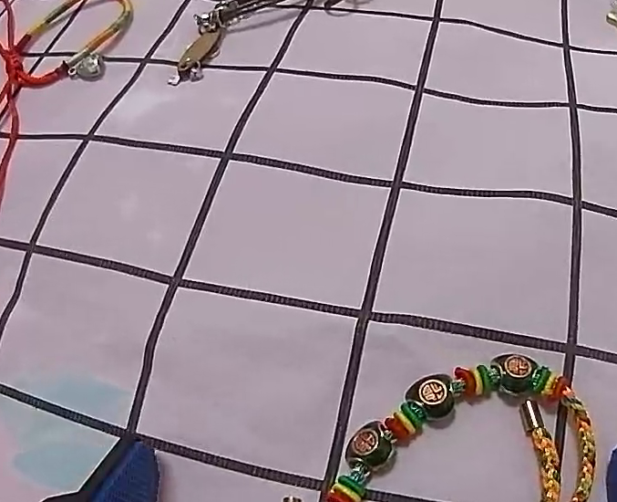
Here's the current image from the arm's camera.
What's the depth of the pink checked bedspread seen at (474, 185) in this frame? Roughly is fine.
The camera is 0.14m from the pink checked bedspread seen at (474, 185).
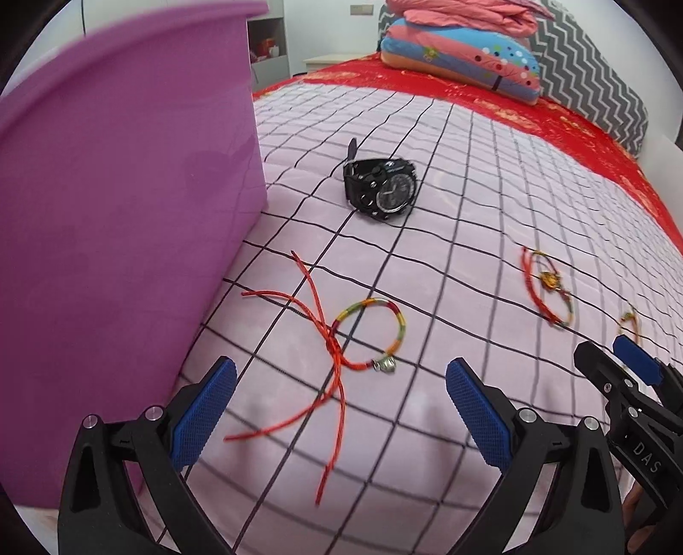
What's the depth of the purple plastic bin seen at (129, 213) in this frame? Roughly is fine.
The camera is 0.08m from the purple plastic bin seen at (129, 213).
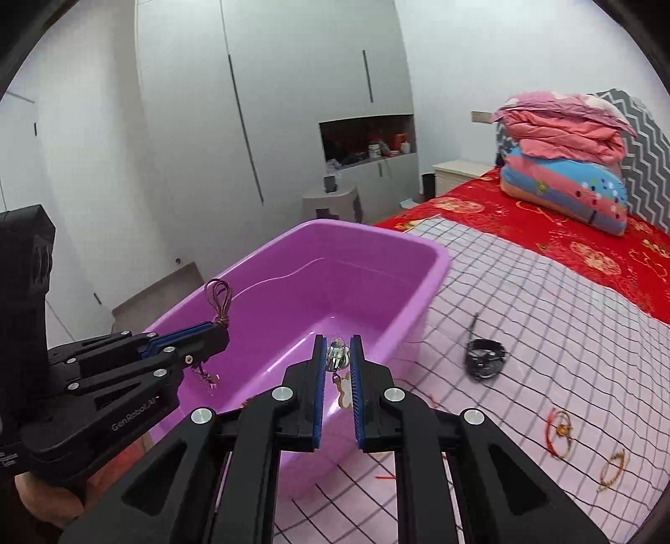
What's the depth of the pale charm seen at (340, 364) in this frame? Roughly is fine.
The camera is 0.11m from the pale charm seen at (340, 364).
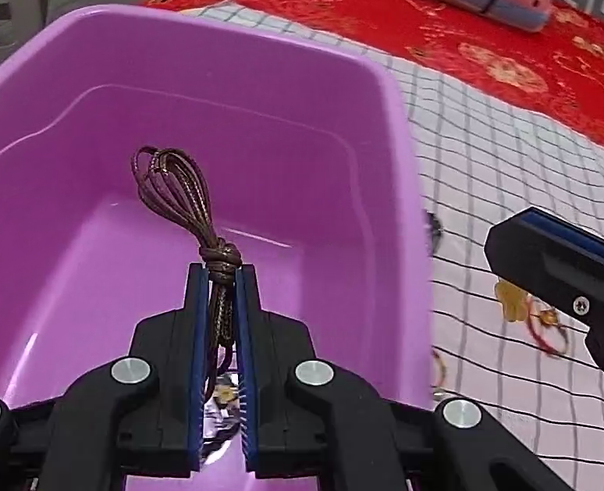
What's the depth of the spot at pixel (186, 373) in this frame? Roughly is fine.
The camera is 0.08m from the spot at pixel (186, 373).
